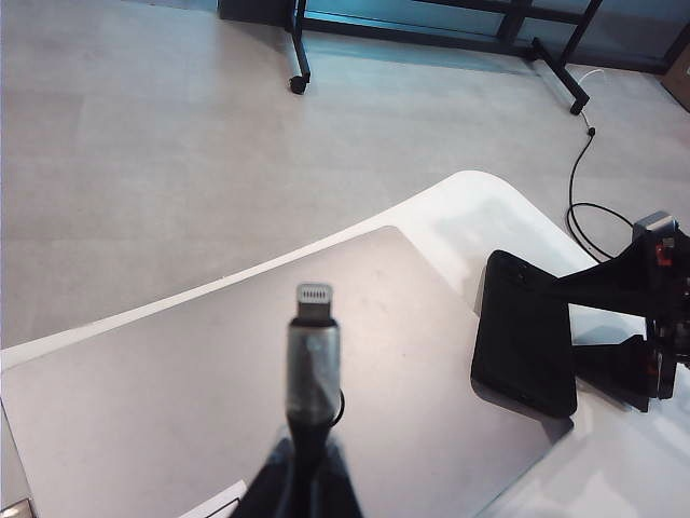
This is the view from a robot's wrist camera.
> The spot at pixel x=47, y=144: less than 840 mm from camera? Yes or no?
No
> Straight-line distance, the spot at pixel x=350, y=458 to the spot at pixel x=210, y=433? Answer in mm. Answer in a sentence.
A string stretched from the spot at pixel x=350, y=458 to the spot at pixel x=210, y=433 would measure 89 mm.
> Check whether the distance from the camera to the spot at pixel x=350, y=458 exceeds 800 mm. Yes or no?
No
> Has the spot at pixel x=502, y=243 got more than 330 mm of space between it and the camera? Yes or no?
Yes
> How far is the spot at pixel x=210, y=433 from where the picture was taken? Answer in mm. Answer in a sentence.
From the lens, the spot at pixel x=210, y=433 is about 303 mm away.
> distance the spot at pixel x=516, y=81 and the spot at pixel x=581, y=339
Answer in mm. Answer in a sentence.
The vector from the spot at pixel x=516, y=81 to the spot at pixel x=581, y=339 has a length of 2165 mm.
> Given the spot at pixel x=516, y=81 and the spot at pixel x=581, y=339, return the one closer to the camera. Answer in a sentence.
For the spot at pixel x=516, y=81 versus the spot at pixel x=581, y=339, closer to the camera is the spot at pixel x=581, y=339.
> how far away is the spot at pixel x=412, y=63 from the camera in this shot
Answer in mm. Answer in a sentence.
From the look of it, the spot at pixel x=412, y=63 is 2225 mm from the camera.
